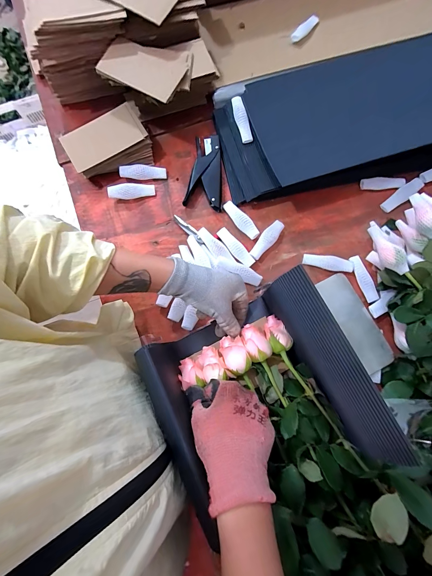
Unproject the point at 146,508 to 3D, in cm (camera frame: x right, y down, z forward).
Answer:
(-5.6, 17.8, 21.3)

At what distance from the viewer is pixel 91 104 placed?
1.903ft

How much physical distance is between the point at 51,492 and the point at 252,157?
0.555 m

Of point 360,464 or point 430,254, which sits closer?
point 360,464

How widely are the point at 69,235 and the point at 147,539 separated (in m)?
0.287

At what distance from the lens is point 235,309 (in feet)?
1.234

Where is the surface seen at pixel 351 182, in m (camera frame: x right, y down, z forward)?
(0.273, -0.214, 0.536)

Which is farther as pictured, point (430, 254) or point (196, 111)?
point (196, 111)

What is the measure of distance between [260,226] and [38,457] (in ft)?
1.517

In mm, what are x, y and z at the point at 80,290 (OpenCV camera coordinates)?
(-146, 2, 286)

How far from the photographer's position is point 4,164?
1262 millimetres

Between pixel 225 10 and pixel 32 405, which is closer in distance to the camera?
pixel 32 405

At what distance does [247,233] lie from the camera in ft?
1.640

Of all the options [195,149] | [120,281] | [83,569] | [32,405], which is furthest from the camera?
[195,149]

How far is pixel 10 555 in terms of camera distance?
0.139 m

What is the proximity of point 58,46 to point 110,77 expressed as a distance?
0.111m

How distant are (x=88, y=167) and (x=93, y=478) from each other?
0.499 m

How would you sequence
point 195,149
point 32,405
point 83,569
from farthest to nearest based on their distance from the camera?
point 195,149
point 32,405
point 83,569

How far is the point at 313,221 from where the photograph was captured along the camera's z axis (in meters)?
0.518

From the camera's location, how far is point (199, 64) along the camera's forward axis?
49.0cm

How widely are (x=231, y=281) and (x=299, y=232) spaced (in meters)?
0.232

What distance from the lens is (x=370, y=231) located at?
0.423m

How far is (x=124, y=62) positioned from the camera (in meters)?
0.471
